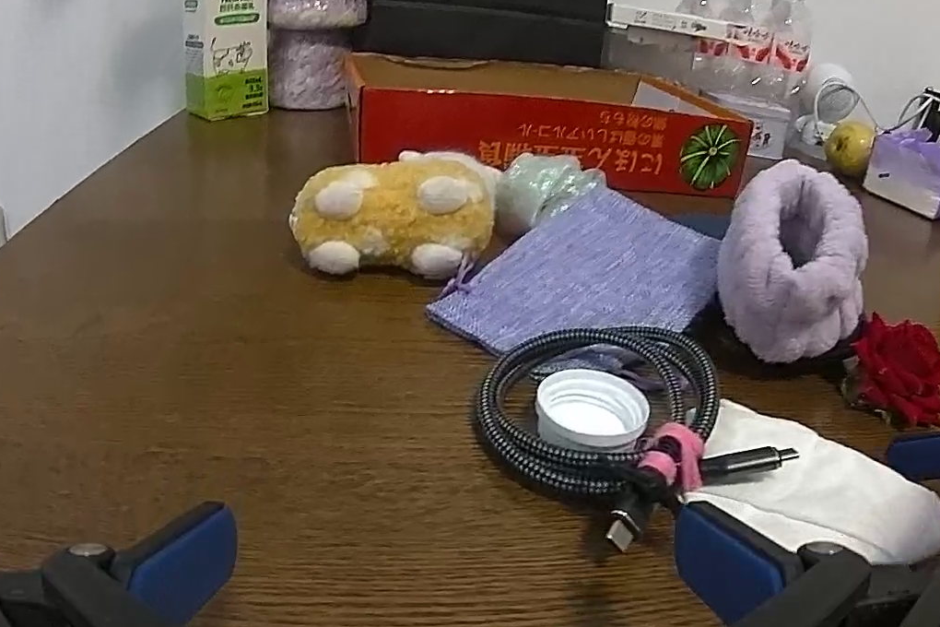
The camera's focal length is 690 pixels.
Dragging a cursor across the photo from the right edge to the left edge, which would it pass first, the red rose @ column 901, row 369 or the yellow plush toy? the red rose
To set a cup down right next to the milk carton @ column 225, row 14, which side of the image should it go on, right or left? left
Suppose the red rose @ column 901, row 369 is centered in the frame; which way should the camera turn to center the yellow plush toy instead, right or left? left
